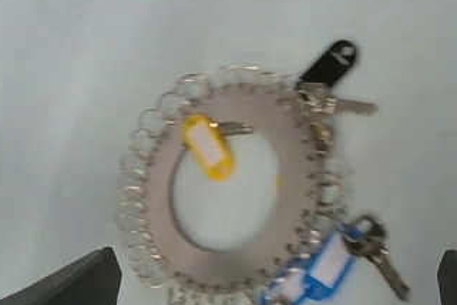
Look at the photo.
If the yellow key tag at pixel (205, 140) and the blue key tag at pixel (328, 268) traded places, would the blue key tag at pixel (328, 268) end up to the right or left of the yellow key tag at pixel (205, 140)? left
In the camera's view, should the gripper head right or left to get from the blue key tag at pixel (328, 268) to the yellow key tag at pixel (205, 140)? left
